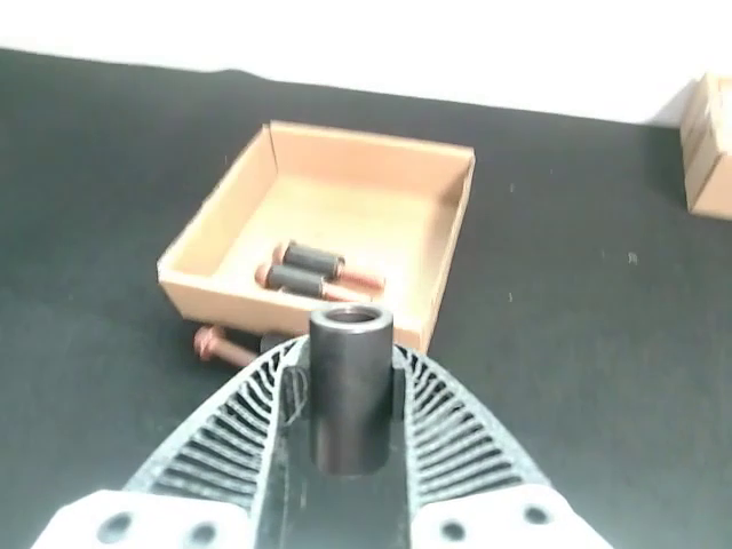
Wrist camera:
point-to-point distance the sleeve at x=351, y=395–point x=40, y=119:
506 mm
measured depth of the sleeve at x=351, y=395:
116 mm
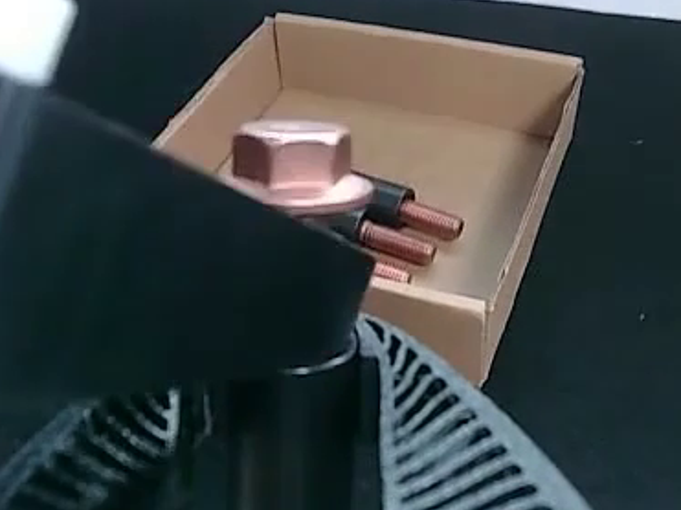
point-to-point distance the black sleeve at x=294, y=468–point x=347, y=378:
15 mm
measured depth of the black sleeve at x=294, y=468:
122 mm
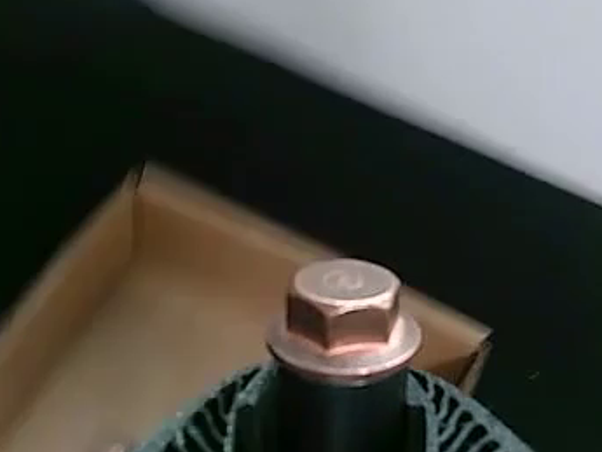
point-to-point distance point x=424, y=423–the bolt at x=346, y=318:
21 mm
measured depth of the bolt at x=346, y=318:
110 mm
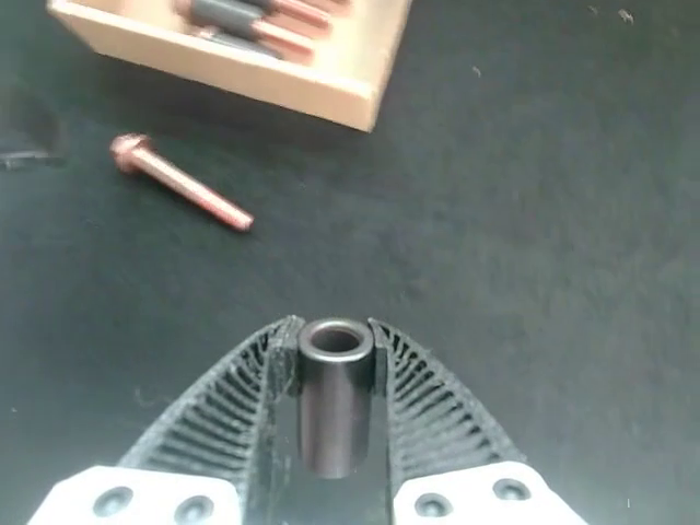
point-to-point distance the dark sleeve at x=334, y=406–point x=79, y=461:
185 mm
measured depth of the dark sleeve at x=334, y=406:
122 mm
